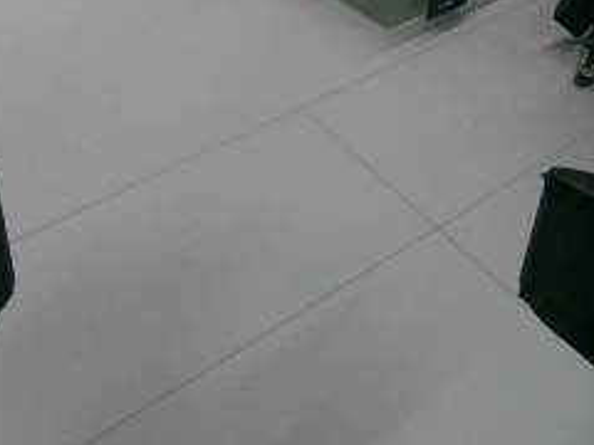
[request] The point at (x=471, y=95) or the point at (x=142, y=305): which one is farther away from the camera?
[reply] The more distant is the point at (x=471, y=95).
[request] Find the depth of the point at (x=209, y=310). (in mm)
[reply] Close to 197 mm.
[request] In this picture, how far from the camera is the point at (x=543, y=396)? (in mm)
[reply] Estimated at 188 mm.
[request] distance camera the point at (x=322, y=305)
(in mm)
[reply] That's 203 mm.
[request] Say the depth of the point at (x=191, y=92). (in mm)
[reply] About 276 mm.
